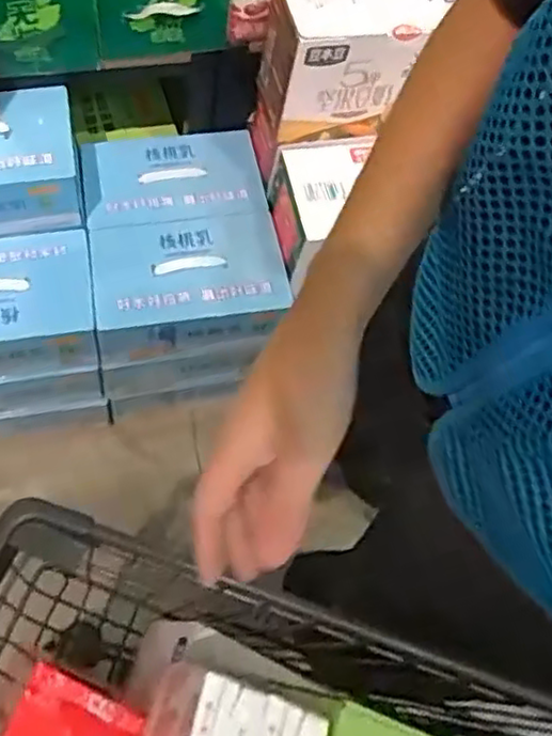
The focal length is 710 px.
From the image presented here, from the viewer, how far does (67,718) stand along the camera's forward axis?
1.826ft

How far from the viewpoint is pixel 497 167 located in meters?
0.343

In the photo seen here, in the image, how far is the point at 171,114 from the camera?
1261 mm

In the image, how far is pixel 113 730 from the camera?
1.844 feet

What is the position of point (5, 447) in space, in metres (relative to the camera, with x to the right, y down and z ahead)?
(-0.494, 0.129, 1.333)

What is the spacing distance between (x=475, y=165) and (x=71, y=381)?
3.007ft

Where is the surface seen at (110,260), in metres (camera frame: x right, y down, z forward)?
(-0.245, -0.162, 1.028)

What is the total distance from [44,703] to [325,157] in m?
0.742

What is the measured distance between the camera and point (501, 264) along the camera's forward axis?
0.384 metres

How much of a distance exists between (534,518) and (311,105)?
0.661 metres

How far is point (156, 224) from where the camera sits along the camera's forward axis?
1.072 meters

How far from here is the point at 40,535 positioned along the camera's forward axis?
55.8cm

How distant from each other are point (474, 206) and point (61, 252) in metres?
0.773

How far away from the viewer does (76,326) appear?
3.263 feet

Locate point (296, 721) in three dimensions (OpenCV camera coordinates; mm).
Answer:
(7, 195, 502)

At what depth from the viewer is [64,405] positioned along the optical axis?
1.234 meters
